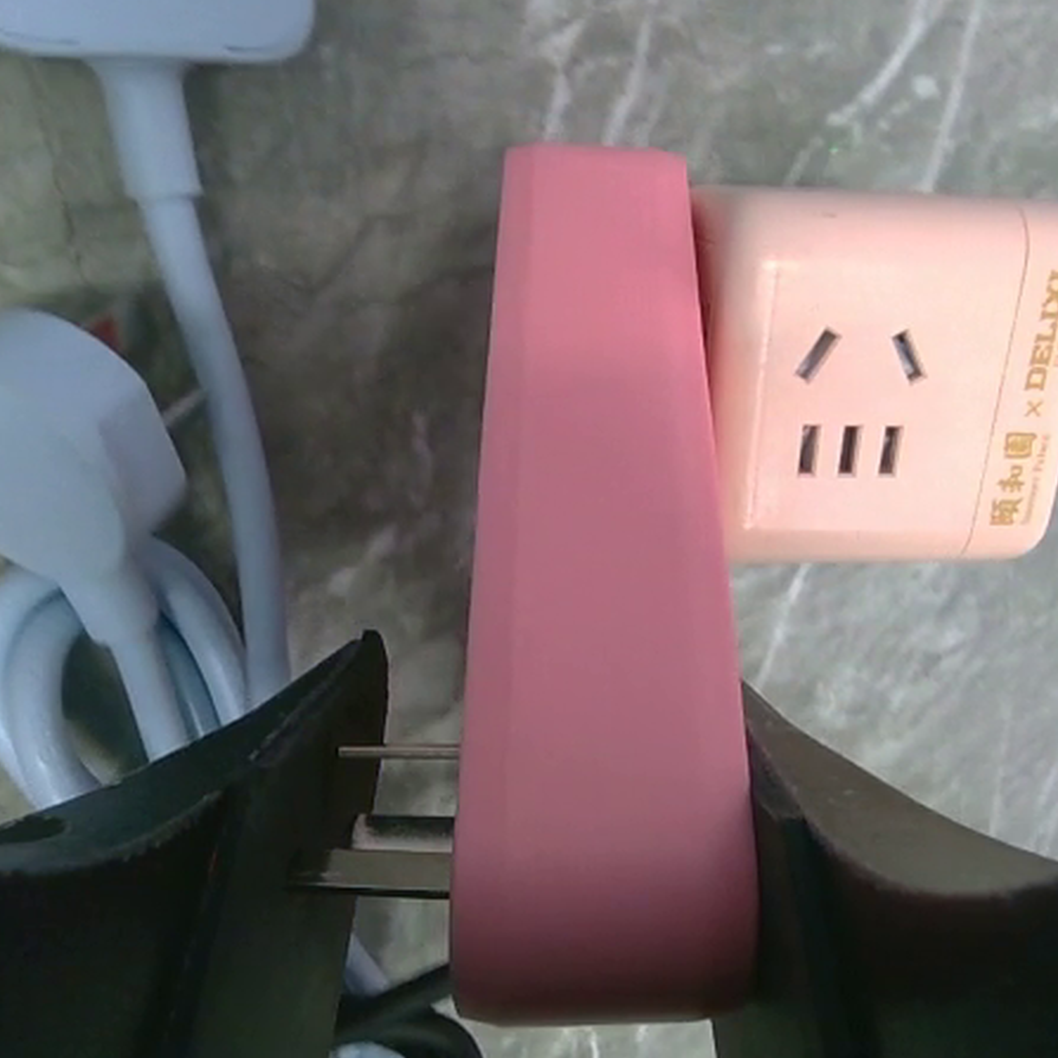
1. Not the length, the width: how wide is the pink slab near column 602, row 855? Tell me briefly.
3.0 centimetres
